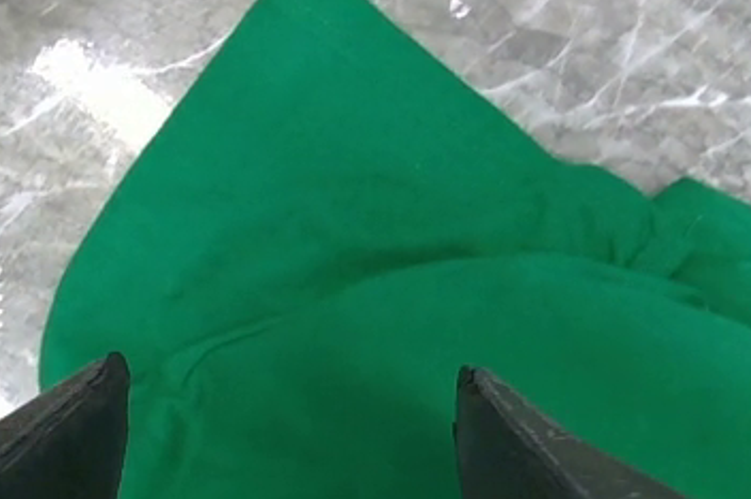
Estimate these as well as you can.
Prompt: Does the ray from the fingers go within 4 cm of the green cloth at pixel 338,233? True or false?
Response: false

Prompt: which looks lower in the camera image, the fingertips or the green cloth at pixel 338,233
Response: the fingertips

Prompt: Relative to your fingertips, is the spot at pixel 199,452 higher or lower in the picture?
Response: lower

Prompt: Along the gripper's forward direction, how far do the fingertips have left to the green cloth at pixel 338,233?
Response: ~11.1 cm

